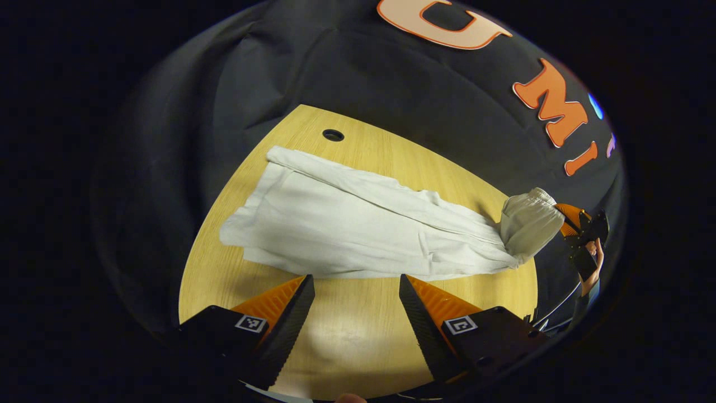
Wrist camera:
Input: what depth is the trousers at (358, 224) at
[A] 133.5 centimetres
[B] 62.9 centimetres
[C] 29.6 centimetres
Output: C
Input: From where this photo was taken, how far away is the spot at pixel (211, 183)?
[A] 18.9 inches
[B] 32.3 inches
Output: A
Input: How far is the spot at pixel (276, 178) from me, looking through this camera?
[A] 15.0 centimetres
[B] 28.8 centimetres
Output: B
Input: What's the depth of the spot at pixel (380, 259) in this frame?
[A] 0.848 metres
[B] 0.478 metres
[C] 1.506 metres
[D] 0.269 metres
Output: D
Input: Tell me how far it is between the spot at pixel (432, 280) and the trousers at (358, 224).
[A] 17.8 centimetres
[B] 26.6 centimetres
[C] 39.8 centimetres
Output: A
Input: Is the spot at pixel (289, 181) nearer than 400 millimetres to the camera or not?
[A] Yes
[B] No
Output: A
